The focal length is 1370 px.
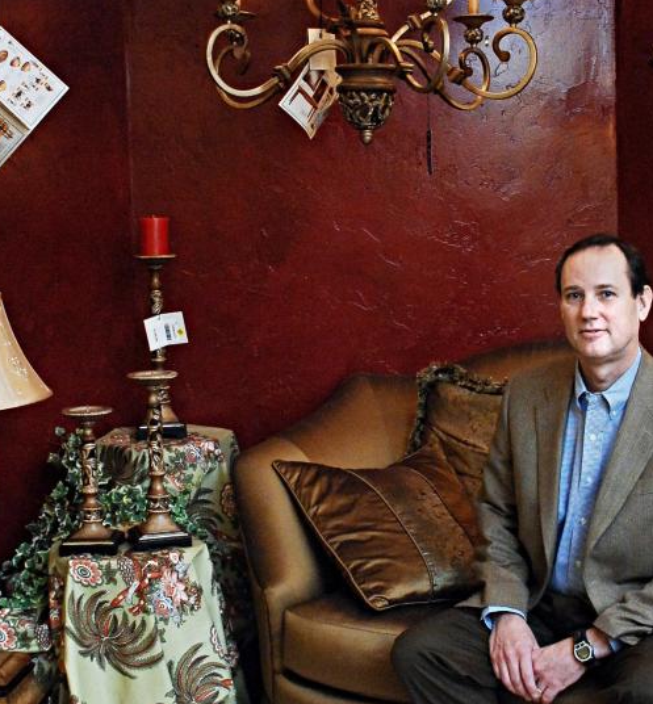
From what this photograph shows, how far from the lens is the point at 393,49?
305cm

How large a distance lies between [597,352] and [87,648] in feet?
4.41

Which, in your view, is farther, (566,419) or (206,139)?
(206,139)

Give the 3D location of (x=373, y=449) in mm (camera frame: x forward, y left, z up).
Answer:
(3775, -130, -267)

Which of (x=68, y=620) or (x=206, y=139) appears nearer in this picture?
(x=68, y=620)

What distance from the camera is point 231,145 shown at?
402 centimetres

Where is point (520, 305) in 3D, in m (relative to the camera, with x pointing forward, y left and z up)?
(4.09, -0.58, 0.14)

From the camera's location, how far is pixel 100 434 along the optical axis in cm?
398

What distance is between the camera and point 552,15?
156 inches

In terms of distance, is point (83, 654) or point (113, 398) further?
point (113, 398)

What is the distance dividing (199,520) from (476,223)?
120 centimetres

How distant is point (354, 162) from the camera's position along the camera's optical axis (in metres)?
4.03

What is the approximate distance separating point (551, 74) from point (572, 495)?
1.51m

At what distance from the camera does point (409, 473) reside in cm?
351

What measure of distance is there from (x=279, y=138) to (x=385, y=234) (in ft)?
1.38

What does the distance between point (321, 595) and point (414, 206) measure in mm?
1270

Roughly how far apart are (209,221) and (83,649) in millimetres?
1380

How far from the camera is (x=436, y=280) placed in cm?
408

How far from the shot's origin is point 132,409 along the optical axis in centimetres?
410

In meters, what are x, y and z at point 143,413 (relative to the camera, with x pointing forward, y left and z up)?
(4.11, 0.54, -0.18)

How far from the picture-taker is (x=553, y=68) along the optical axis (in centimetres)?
400
